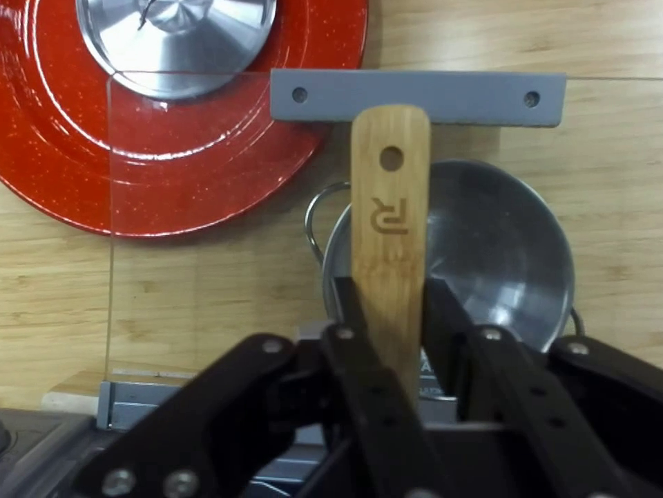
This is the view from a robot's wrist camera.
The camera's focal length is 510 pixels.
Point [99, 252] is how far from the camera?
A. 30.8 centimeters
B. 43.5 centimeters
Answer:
A
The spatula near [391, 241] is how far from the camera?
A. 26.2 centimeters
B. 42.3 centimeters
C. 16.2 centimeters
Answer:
C
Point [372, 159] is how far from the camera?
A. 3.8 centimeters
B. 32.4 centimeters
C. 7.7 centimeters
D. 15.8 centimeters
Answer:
D
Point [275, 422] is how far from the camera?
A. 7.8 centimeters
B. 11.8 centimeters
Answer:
B
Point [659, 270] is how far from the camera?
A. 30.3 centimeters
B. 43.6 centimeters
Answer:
A
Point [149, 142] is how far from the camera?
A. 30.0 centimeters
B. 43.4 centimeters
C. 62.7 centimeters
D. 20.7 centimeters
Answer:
A
